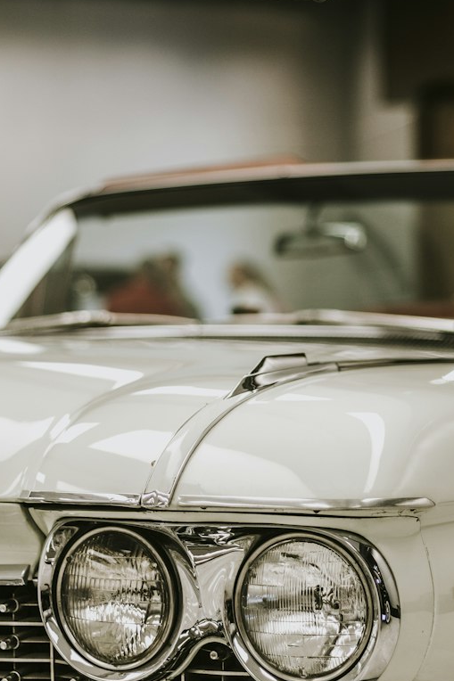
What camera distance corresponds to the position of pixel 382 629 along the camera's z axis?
4.62 feet

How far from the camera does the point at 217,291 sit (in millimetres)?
3602

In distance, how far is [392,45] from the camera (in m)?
12.5

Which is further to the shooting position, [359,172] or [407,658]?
[359,172]

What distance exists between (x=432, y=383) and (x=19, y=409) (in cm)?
54

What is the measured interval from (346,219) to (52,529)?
5.27 feet

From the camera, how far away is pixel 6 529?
4.99ft

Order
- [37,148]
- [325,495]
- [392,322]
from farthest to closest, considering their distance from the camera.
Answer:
[37,148] → [392,322] → [325,495]

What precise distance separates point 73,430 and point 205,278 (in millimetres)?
2407

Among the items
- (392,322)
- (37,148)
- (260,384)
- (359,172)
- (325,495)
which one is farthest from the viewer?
(37,148)

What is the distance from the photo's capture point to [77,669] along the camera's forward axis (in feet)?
4.80

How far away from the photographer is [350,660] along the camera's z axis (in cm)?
142

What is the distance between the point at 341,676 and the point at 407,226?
1.73 meters

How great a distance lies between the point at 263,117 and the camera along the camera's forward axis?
1307 centimetres

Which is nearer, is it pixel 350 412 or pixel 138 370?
pixel 350 412

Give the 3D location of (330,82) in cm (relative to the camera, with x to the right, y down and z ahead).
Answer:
(104, -259, 1326)

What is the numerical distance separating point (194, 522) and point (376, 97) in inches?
463

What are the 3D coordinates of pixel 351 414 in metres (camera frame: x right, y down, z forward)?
(0.15, 0.09, 1.55)

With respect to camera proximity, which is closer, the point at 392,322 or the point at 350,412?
the point at 350,412

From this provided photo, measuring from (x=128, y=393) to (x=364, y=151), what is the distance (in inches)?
457

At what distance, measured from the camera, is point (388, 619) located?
4.63 ft

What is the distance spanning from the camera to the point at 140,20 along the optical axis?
1263cm

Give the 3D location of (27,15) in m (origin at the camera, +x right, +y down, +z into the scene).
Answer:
(-1.86, -3.03, 12.33)
